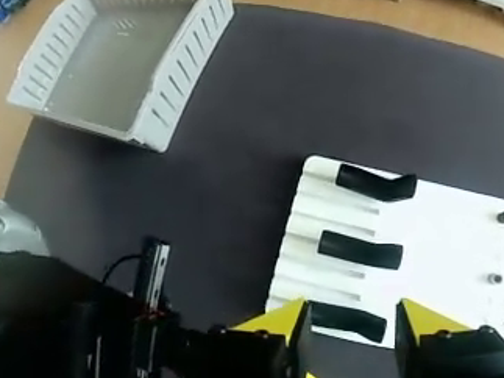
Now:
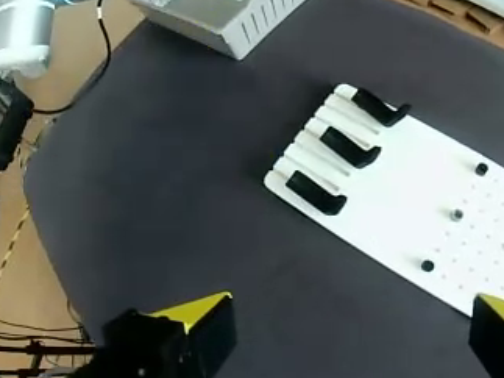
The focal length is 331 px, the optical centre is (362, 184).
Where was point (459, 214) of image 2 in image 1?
[497, 276]
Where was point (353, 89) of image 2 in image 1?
[333, 164]
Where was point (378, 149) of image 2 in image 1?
[398, 246]
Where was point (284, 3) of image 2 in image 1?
[195, 59]
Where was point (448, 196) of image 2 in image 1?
[481, 259]
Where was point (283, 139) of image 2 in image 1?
[266, 251]
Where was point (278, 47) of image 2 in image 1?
[207, 121]
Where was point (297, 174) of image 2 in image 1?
[313, 305]
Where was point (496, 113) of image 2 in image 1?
[495, 137]
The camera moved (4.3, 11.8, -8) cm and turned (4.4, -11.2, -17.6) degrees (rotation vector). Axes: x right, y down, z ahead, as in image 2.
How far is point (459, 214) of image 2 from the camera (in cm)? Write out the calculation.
In image 1: (497, 276)
Lens distortion: too large to triangulate
Depth by eye ≈ 32.5 cm
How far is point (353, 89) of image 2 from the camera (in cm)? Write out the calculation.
In image 1: (333, 164)
Lens distortion: small
Corrected for the turn = (333, 164) rotated by (-4.4, 11.2, 17.6) degrees = (400, 191)
Parallax in y = 191 - 89 = 102 px
Pixels from centre = 191 - 184 = 7 px
Depth = (focal length × move down - pixels from centre × move ahead) / parallax = (331 × 11.8 - 7 × (-8)) / 102 = (3905.8 - (-56)) / 102 = 3961.8 / 102 = 38.8 cm
